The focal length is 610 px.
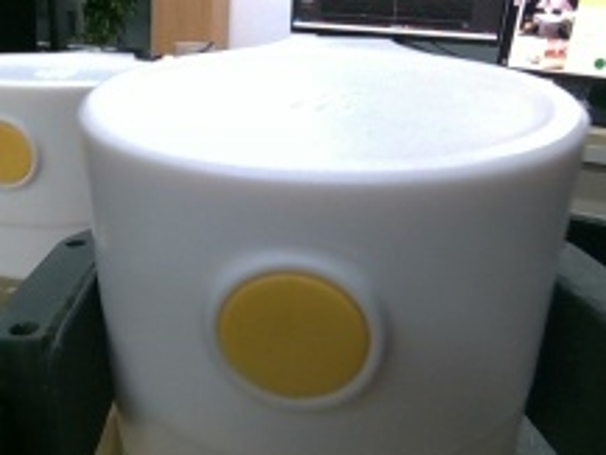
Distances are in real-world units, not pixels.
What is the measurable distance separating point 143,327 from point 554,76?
5.724 ft

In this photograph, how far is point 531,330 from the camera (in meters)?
0.071

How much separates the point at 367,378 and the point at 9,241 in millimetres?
108

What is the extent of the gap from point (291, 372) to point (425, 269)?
0.017m

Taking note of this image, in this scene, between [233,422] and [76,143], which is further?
[76,143]

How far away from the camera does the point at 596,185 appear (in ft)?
4.729

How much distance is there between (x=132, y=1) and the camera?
14.108ft

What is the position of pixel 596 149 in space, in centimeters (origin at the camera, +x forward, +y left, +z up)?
(140.5, -65.2, 17.5)

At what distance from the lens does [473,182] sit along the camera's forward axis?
0.184 ft

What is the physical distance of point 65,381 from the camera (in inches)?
2.72

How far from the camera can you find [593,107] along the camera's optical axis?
163.9cm

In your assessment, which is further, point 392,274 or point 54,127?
point 54,127

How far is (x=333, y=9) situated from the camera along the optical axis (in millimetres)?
1750

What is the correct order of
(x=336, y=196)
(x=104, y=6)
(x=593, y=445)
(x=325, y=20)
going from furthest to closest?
(x=104, y=6), (x=325, y=20), (x=593, y=445), (x=336, y=196)

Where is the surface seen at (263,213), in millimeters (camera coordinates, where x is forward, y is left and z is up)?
(54, 4, 1)

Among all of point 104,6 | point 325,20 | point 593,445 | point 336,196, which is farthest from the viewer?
point 104,6

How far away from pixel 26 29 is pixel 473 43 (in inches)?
45.91

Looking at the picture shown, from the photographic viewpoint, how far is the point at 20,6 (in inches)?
50.28

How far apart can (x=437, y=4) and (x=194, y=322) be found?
1790 mm

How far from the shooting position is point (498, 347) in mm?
67

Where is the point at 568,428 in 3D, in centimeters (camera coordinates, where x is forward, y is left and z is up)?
(8.0, -3.4, -2.6)

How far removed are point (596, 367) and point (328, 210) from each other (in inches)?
1.68

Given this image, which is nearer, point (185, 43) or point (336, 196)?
point (336, 196)
